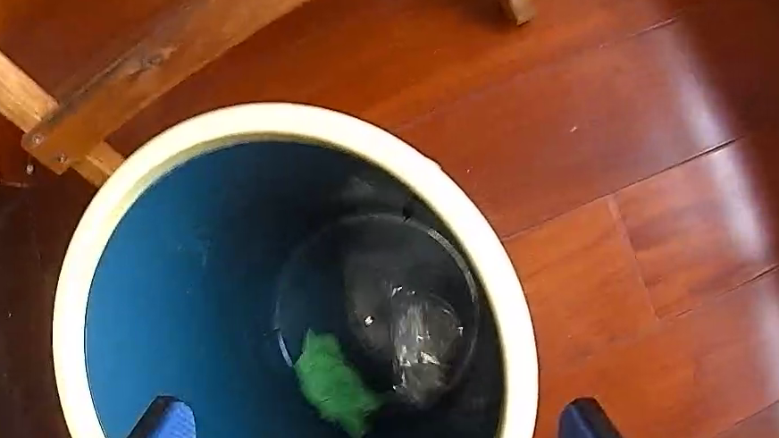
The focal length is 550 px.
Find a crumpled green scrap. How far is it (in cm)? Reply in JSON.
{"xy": [333, 383], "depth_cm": 44.2}
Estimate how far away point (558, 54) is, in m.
0.46
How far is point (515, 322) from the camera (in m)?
0.22
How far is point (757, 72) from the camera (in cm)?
40.7
